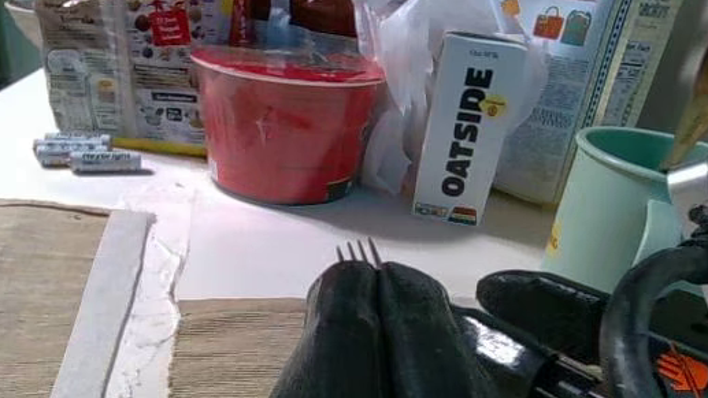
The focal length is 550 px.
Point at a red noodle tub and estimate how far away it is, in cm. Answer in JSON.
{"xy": [285, 114], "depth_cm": 33.5}
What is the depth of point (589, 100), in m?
0.361
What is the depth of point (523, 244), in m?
0.351
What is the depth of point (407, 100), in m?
0.339
